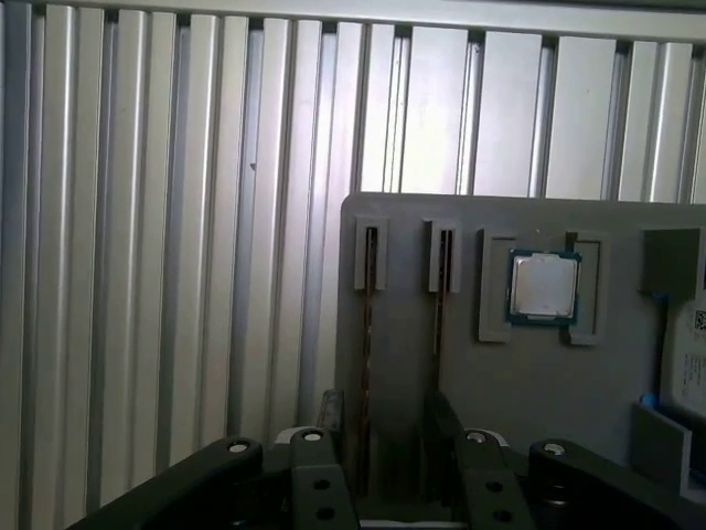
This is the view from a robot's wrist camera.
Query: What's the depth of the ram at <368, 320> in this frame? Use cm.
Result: 22.9 centimeters
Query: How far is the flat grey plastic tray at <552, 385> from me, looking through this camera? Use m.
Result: 0.231 meters
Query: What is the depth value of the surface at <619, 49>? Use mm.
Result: 230 millimeters
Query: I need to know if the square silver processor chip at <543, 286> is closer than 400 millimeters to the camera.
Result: Yes
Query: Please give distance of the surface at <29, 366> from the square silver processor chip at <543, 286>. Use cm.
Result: 28.8 centimeters
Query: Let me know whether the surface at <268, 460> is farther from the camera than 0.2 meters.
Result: No
